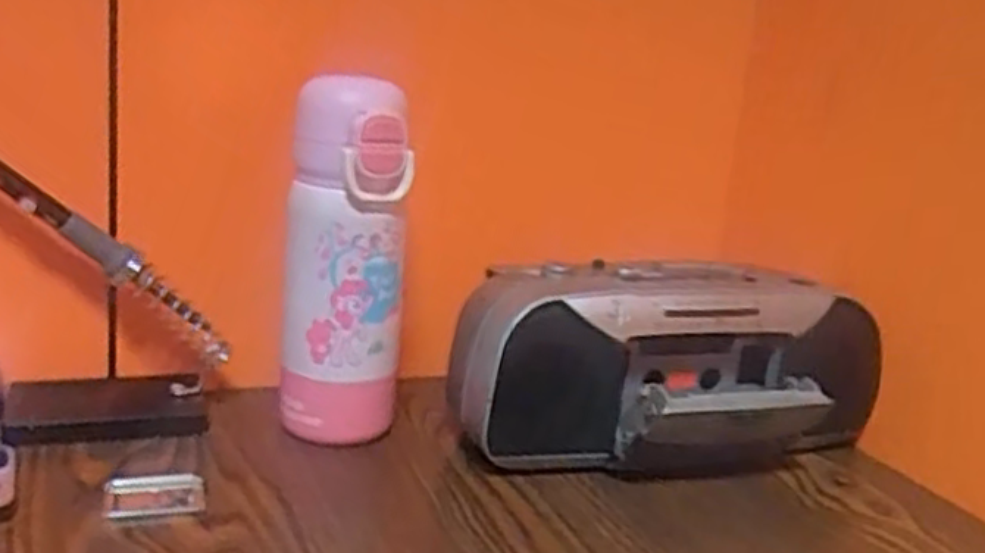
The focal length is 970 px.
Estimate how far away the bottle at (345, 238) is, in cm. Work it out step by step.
Edges: (359, 75), (330, 444)
True span ≈ 23.0 cm
Span in the image = √((359 − 330)² + (444 − 75)²) = 370 px
Depth = focal length × true span ÷ span in the image = 970 × 23.0 ÷ 370 = 60.3 cm
